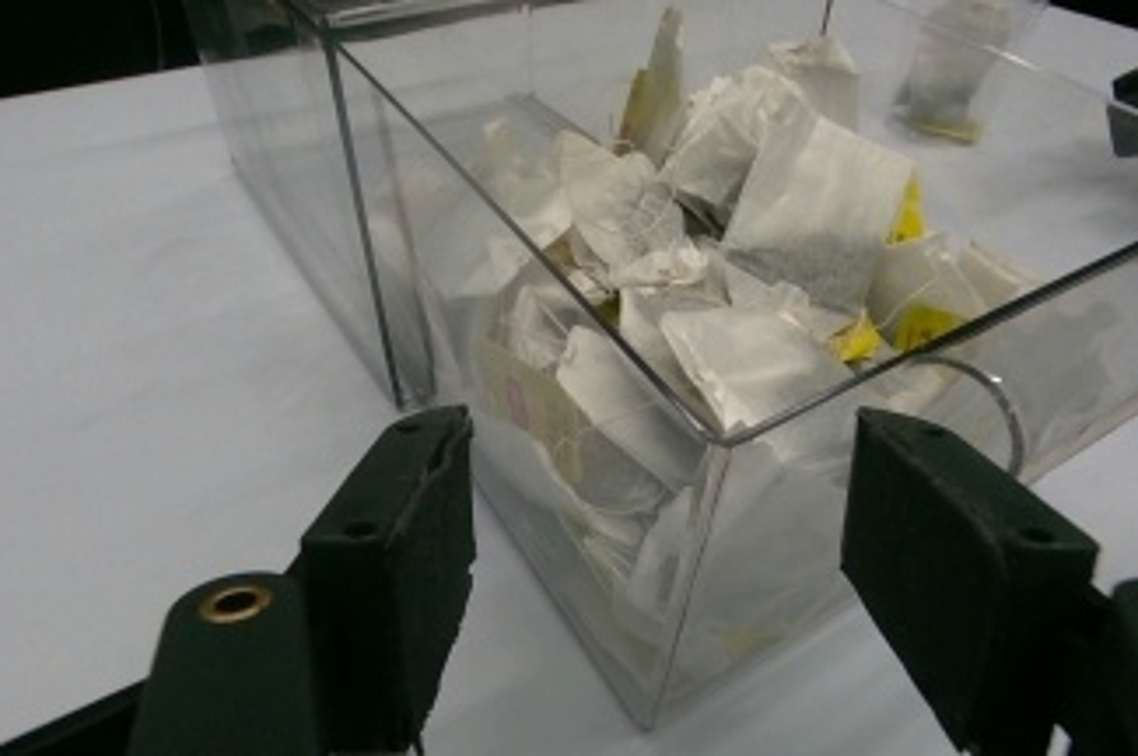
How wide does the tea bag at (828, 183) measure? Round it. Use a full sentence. The tea bag at (828, 183) measures 4 cm across.
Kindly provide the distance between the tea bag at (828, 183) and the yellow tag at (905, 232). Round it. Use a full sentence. The estimated distance from the yellow tag at (905, 232) to the tea bag at (828, 183) is 3 cm.
